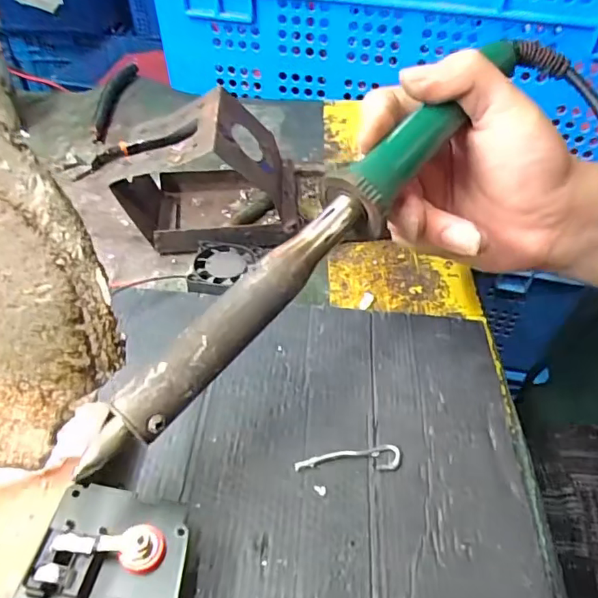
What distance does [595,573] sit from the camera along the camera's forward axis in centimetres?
30.7

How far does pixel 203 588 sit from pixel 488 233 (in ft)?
0.686

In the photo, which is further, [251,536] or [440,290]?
[440,290]

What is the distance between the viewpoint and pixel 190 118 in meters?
0.314

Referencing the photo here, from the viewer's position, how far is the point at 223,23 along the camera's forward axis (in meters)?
0.549

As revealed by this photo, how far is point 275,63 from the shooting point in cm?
57.1

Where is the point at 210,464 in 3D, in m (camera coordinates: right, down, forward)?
(-0.039, 0.074, 0.232)

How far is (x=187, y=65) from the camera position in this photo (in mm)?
597

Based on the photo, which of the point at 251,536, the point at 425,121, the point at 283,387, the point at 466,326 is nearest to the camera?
the point at 251,536

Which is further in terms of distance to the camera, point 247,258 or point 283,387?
point 247,258

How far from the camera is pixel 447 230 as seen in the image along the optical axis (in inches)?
9.17

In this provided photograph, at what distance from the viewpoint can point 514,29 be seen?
1.610 feet

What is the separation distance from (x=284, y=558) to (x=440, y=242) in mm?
150

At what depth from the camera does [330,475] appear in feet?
0.756

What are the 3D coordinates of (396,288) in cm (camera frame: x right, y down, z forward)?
(6.0, -0.6, 32.1)

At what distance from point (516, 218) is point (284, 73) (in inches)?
15.96

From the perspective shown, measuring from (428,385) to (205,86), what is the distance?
0.487 m

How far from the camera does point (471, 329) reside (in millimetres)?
294

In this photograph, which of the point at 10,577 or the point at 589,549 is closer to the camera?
the point at 10,577

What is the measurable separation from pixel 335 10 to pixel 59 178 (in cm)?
31.7

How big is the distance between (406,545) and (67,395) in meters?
0.148

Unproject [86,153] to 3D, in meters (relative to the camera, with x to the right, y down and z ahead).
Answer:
(-0.166, -0.114, 0.408)

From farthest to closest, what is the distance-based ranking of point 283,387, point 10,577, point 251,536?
point 283,387
point 251,536
point 10,577
